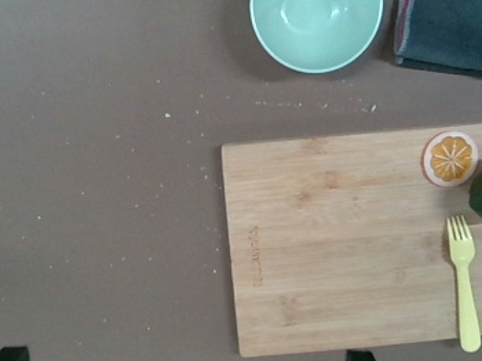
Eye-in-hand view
In photo terms, if a rope tied to the wooden cutting board at [342, 266] is pulled rightwards, does the wooden cutting board at [342, 266] move away from the centre or toward the centre?
Away from the centre.
Which way, right or left, should you tell someone standing behind the camera and facing the same way to turn so the wooden cutting board at [342, 266] is straight ahead?
Right.
